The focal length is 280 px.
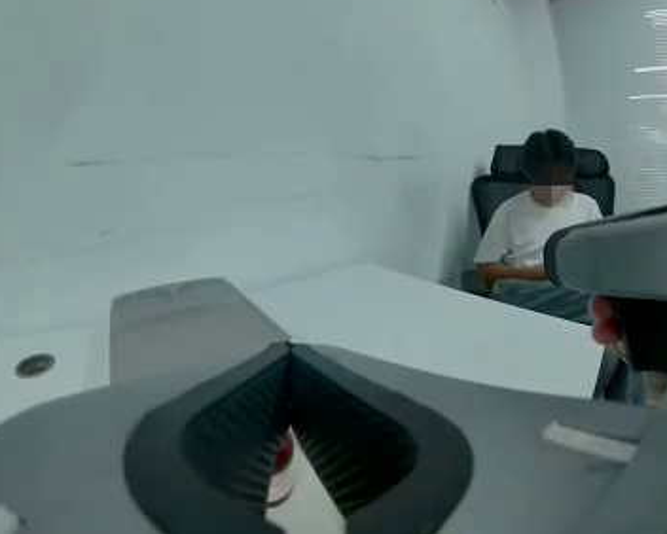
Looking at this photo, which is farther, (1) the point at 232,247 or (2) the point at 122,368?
(1) the point at 232,247

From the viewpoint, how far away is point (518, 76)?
1.699m

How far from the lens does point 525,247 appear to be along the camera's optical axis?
1.081 meters

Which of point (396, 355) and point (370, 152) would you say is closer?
point (396, 355)

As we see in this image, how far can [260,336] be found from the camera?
330 millimetres

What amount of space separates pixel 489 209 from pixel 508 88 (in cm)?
104.0

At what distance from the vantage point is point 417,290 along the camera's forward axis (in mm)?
661

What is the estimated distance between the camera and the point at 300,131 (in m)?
0.637

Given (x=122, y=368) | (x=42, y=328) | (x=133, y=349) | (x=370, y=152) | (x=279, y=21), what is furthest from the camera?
(x=370, y=152)

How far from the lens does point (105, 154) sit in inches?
15.05

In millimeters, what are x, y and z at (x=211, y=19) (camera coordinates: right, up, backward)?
(-247, 514, -421)

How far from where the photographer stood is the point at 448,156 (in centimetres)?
111.3

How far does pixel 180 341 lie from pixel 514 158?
1479 mm

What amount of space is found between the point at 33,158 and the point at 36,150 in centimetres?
1.5

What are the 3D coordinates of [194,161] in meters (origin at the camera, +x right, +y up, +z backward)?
(-0.275, 0.203, -0.494)

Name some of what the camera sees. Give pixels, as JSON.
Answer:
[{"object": "bottle", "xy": [281, 455]}]

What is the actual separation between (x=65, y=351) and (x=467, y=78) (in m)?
1.713

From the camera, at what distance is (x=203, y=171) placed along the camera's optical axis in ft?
1.682
